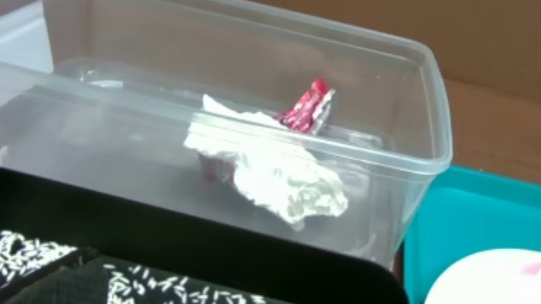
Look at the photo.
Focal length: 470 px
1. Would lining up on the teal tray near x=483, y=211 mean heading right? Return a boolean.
True
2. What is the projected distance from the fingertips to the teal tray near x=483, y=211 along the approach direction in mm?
245 mm.
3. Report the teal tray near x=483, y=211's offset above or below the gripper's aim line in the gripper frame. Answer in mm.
Down 178 mm.
